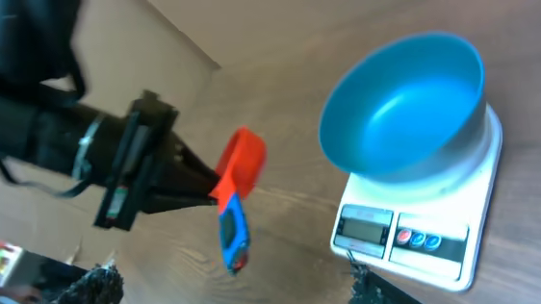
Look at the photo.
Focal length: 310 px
Query: If the white scale at (408,229) were pushed directly away from the centre of the photo, which way would it move in the image, left or right?
Result: right
Query: If air were blown at the blue bowl at (403,101) from the photo's middle outward, which way would the blue bowl at (403,101) be pushed, right or left?
Result: right
Query: If a hook dragged the blue bowl at (403,101) horizontally until it reached the nearer side edge of the picture, would it move right or left?
Result: right
